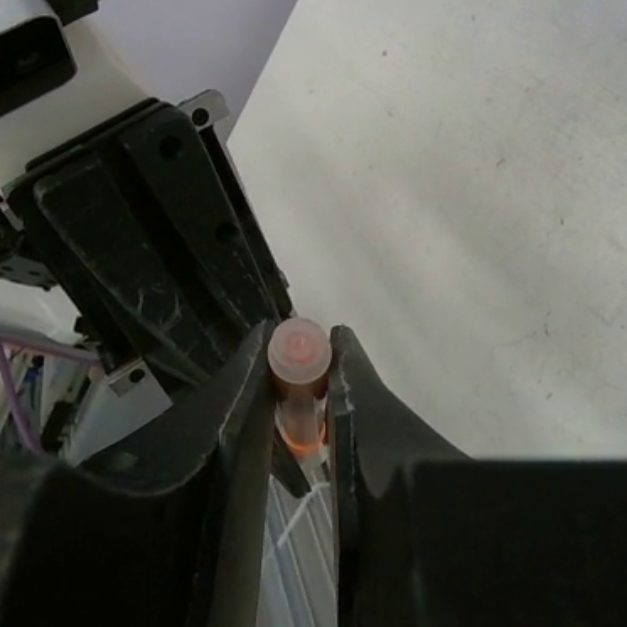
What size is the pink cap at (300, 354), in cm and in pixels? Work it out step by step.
Real size ≈ 1.2 cm
Endpoints: (300, 319), (300, 385)
Apparent size = 385 - 319 = 66 px
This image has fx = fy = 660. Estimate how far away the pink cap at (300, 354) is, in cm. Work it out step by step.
Distance = focal length * real size / apparent size = 660 * 1.2 / 66 = 12.0 cm
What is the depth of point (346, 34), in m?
0.619
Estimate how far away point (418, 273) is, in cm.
43.0
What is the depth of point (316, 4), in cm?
70.4
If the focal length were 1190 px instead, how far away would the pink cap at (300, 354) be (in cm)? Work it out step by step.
Distance = focal length * real size / apparent size = 1190 * 1.2 / 66 = 21.6 cm
